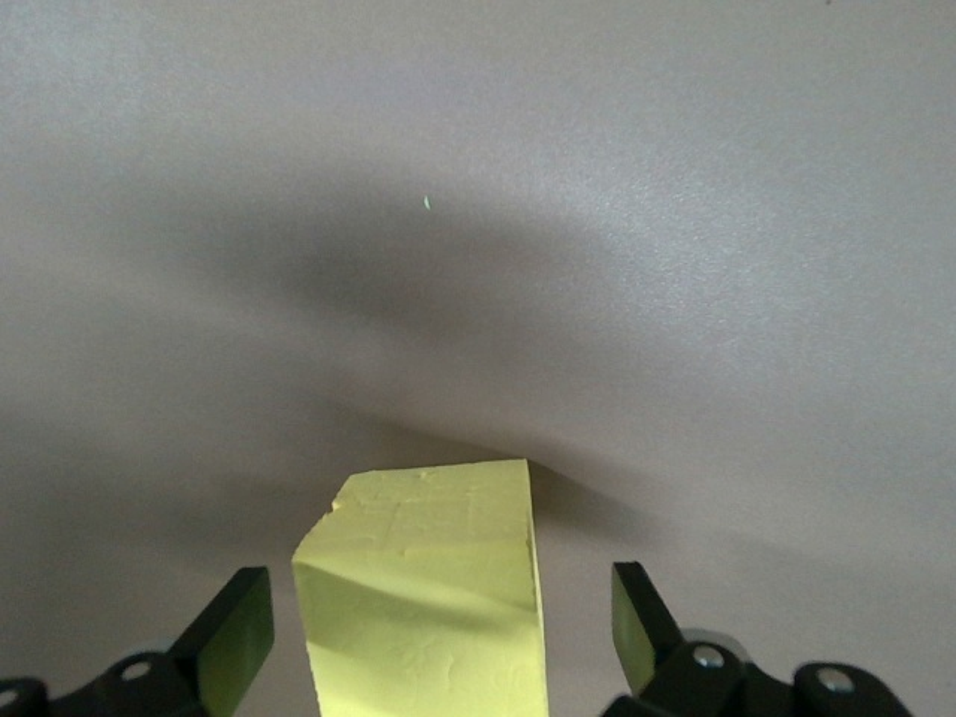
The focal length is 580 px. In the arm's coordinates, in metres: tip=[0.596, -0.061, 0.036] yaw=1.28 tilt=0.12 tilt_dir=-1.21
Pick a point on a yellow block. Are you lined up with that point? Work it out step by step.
Yellow block: at (416, 575)
Going straight down, the gripper lands at: (443, 571)
Gap right in the picture ≈ -0.003 m
Gap up in the picture ≈ 0.011 m
Picture right, in the arm's axes = (cos(yaw), sin(yaw)) = (cos(1.28), sin(1.28)) = (0.287, 0.958)
Picture up, in the arm's axes = (-sin(yaw), cos(yaw)) = (-0.958, 0.287)
Move = gap right × picture right + gap up × picture up = -0.003 × (0.287, 0.958) + 0.011 × (-0.958, 0.287) = (-0.011, 0.000) m
New position = tip + move = (0.596, -0.061) + (-0.011, 0.000) = (0.585, -0.061) m
Length of the move = √((-0.011)² + 0.000²) = 0.011 m
Lined up (within 0.02 m)? 0.011 < 0.02, so yes
